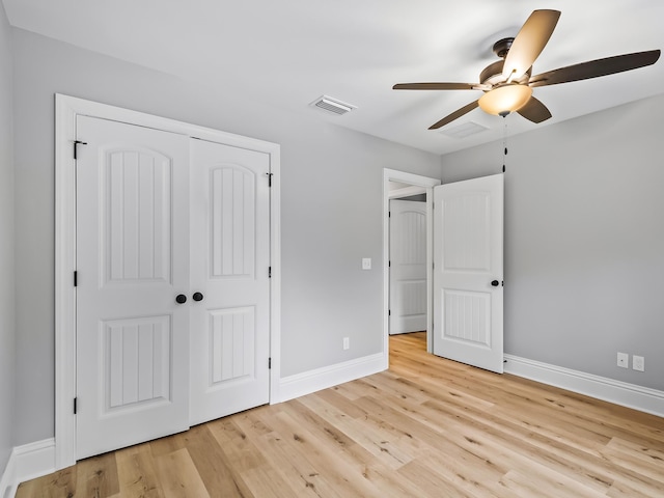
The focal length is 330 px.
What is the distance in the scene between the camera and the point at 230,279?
2580 mm

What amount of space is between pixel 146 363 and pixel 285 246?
132 cm

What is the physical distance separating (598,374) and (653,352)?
0.45m

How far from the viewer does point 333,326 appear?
3211 millimetres

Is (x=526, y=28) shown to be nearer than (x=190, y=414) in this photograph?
Yes

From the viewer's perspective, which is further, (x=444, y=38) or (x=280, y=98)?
(x=280, y=98)

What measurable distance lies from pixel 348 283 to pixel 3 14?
9.52 ft

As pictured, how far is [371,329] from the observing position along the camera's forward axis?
3.53 metres

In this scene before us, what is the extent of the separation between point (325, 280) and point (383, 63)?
1835 mm

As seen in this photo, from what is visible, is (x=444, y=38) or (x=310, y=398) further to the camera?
(x=310, y=398)

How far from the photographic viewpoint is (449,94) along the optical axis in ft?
8.68

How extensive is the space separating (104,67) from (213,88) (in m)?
0.69

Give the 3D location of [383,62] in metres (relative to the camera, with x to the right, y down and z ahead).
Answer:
(0.34, -1.24, 2.21)

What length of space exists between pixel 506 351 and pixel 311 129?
307cm

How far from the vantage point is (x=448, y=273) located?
13.1 ft

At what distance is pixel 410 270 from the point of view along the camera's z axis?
539cm

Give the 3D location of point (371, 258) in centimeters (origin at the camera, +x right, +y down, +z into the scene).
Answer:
(42, 10, 350)

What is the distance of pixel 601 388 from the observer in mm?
2904

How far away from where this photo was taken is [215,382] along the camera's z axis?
2514 mm

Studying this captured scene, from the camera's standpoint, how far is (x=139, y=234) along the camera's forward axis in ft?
7.23

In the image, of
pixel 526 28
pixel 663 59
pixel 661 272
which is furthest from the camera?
pixel 661 272

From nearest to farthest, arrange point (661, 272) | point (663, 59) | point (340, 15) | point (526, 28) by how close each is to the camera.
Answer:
point (526, 28)
point (340, 15)
point (663, 59)
point (661, 272)

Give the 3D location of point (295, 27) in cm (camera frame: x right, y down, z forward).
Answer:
(-21, -126, 188)
